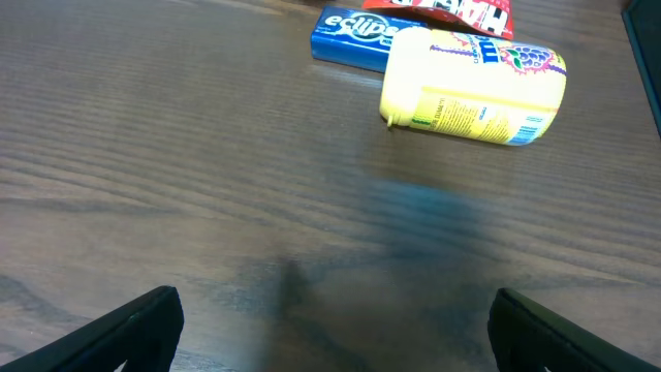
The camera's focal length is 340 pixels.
### Zoomed in at the top of this image and scrolling down, which of the red packet at (485, 14) or the yellow bottle at (473, 87) comes into view first?
the red packet

### With the camera turned upside down around its lens axis, which side of the blue Oreo pack at (354, 32) would the yellow bottle at (473, 87) be on, right or left?
left

### Sweeping a sheet leftward across the whole view, which ends up covered first: the blue Oreo pack at (354, 32) or the red packet at (485, 14)?
the red packet

### If y increases upward from the bottom of the image, is the y of the red packet at (485, 14) minus the y of the yellow bottle at (473, 87) positive or negative?
positive

